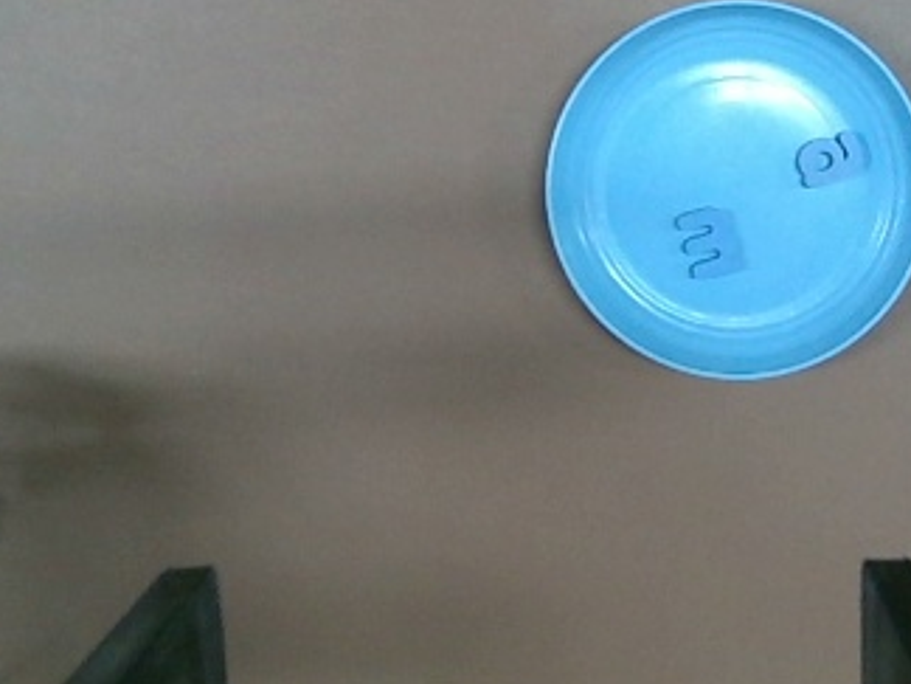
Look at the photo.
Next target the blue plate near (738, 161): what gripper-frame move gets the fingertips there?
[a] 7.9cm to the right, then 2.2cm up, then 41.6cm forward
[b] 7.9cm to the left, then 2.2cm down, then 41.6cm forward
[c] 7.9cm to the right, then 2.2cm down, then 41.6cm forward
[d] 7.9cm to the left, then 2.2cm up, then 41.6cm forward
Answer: [a]
